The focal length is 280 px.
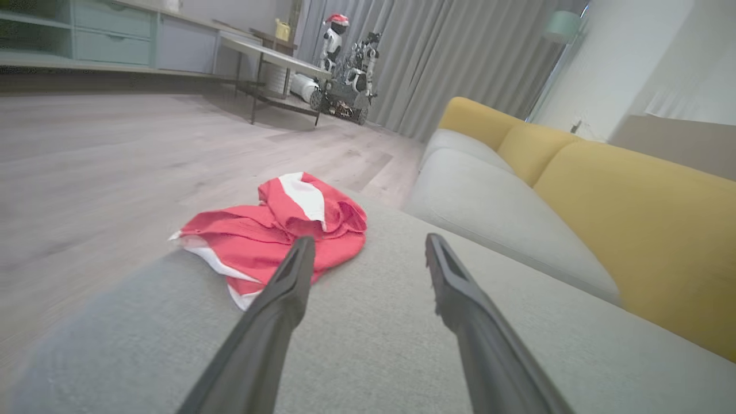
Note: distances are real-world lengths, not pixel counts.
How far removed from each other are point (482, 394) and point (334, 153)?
6.546ft

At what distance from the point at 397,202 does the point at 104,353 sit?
1.468 meters

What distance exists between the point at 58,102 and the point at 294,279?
77.13 inches

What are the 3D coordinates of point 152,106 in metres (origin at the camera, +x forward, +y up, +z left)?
(1.610, 0.670, 1.273)

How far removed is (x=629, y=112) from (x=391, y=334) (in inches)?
83.19

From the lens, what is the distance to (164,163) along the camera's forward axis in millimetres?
1115

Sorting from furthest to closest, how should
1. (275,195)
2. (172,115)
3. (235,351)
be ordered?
(172,115)
(275,195)
(235,351)

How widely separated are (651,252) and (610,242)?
0.157 m

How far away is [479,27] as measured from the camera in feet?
10.386

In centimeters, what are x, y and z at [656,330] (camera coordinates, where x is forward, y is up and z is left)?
(45.2, -19.0, -49.1)

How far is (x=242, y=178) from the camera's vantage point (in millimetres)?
1233

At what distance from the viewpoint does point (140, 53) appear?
1.563 metres

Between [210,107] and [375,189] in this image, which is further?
[210,107]

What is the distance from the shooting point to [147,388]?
0.583ft

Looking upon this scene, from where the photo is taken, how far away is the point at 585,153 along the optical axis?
1228 mm

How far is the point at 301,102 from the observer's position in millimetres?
3237

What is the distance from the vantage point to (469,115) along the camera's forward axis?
9.058 ft

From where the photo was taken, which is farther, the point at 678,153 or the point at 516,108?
the point at 516,108

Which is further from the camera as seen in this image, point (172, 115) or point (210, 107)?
point (210, 107)

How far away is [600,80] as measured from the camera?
2013 mm

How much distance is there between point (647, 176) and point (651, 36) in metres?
1.541

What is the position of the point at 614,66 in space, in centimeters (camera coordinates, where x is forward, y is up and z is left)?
(188.1, 107.2, -173.0)

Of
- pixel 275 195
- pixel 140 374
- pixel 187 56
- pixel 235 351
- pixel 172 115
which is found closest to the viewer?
pixel 235 351
